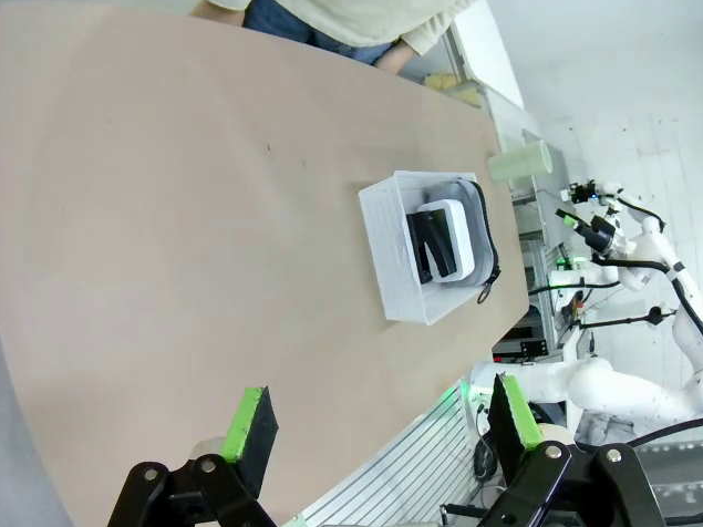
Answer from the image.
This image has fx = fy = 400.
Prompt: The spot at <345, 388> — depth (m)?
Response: 0.498 meters

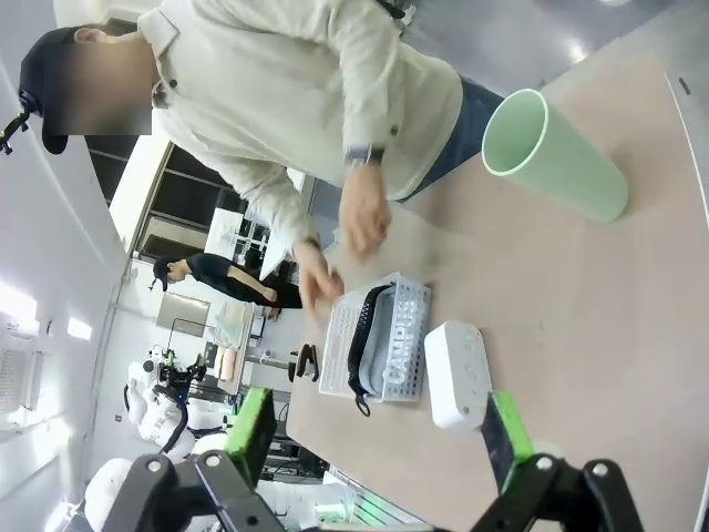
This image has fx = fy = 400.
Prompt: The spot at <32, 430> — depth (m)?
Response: 3.120 meters

